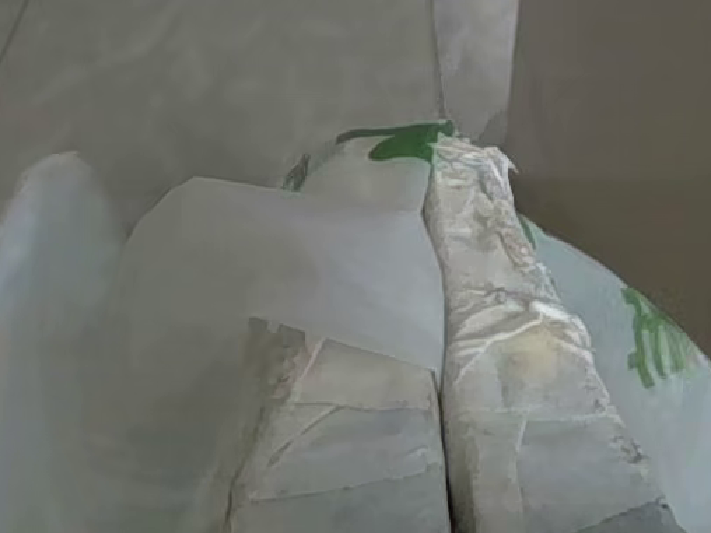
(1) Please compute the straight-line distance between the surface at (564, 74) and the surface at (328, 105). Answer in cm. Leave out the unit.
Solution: 52.5
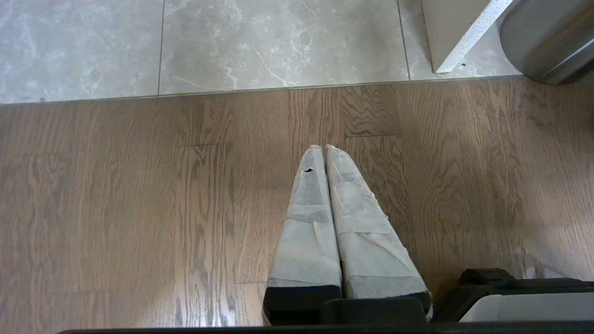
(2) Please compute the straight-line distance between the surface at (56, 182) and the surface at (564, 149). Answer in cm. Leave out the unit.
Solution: 115.7
